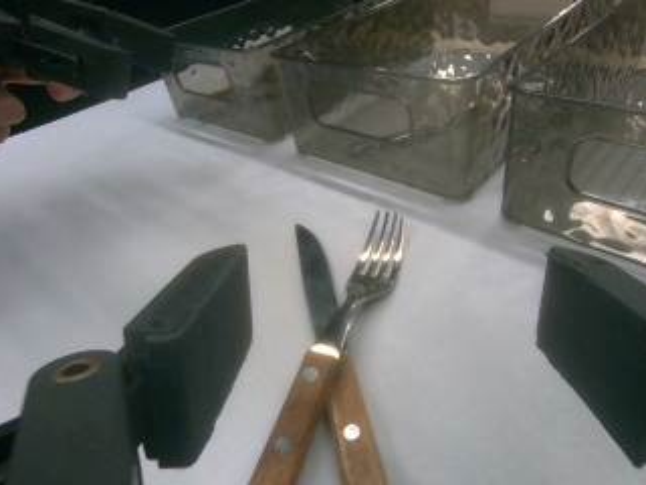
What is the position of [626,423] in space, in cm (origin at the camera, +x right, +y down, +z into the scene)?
(5.1, 3.1, 7.0)

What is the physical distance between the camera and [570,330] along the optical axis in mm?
85

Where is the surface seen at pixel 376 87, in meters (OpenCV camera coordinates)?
(0.032, -0.090, 0.254)

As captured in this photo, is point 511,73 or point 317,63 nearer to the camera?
point 511,73

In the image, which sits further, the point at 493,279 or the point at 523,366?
the point at 493,279

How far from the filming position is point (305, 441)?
15.3cm

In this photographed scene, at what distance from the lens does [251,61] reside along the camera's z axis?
330 millimetres

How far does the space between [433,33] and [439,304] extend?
0.377 metres

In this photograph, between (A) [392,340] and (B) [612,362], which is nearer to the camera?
(B) [612,362]

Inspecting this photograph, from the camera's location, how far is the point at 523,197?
0.226 meters

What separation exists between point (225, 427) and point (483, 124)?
0.672ft

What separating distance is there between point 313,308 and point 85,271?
0.153 metres

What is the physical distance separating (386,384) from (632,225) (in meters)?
0.134

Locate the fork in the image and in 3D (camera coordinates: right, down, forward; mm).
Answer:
(366, 273), at (23, 16, 230)

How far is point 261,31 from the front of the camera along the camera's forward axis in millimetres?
501

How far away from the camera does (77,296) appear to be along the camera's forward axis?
0.853 feet

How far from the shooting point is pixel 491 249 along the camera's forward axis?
231mm

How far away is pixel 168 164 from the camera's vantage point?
0.374 meters
